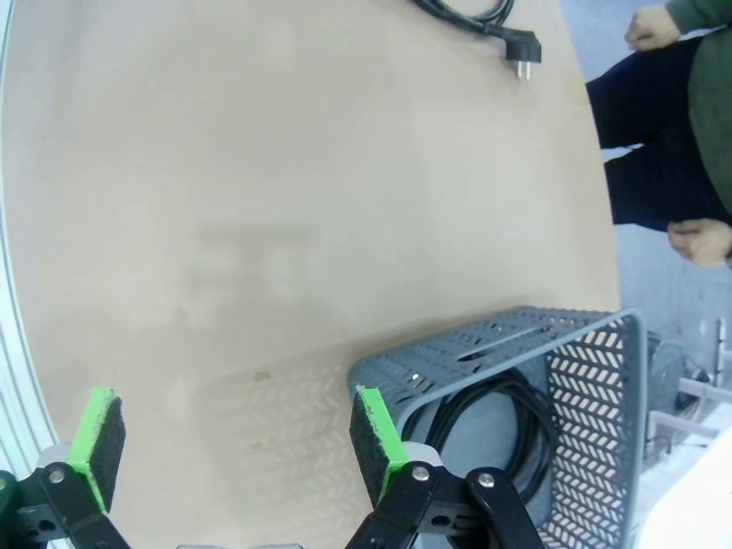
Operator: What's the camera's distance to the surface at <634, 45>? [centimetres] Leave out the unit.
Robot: 52.9
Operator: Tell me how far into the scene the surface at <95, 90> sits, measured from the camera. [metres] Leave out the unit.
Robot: 0.258
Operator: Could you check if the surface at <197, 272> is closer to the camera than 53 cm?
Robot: Yes.
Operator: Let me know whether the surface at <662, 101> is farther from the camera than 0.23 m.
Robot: Yes.
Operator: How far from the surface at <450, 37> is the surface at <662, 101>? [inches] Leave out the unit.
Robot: 18.2
